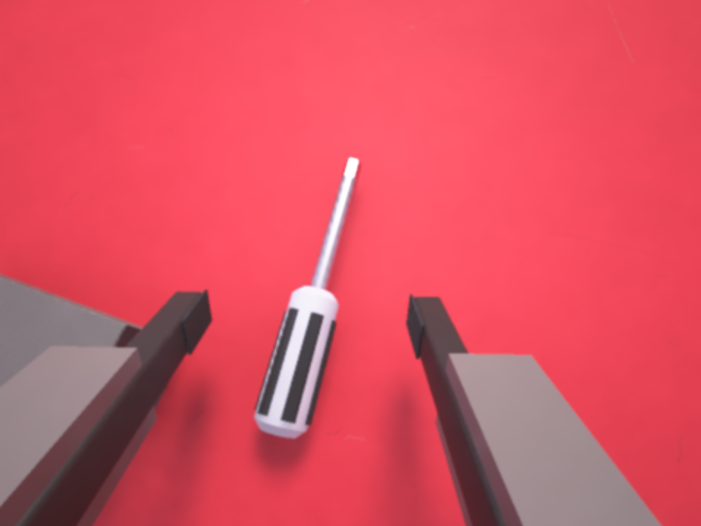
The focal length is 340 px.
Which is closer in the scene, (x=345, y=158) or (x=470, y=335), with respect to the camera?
(x=470, y=335)

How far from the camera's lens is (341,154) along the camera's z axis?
0.569ft

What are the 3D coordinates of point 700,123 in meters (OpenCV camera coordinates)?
(0.182, -0.072, 0.182)

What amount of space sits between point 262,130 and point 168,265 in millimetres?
82

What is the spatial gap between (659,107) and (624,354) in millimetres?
139

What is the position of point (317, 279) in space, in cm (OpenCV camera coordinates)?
(-1.3, 0.7, 13.4)

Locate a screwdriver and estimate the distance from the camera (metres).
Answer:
[305,332], 0.121 metres

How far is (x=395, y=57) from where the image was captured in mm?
198

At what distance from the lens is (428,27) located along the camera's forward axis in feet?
0.68

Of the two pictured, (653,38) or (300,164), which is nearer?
(300,164)

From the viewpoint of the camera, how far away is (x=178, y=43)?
201 millimetres

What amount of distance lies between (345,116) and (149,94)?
0.353 ft

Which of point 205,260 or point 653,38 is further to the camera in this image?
point 653,38

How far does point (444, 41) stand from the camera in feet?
0.66

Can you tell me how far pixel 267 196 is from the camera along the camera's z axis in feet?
0.54

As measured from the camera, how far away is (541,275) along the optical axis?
5.94 inches

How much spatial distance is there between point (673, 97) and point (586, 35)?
2.32 inches

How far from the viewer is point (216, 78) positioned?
19.1 cm
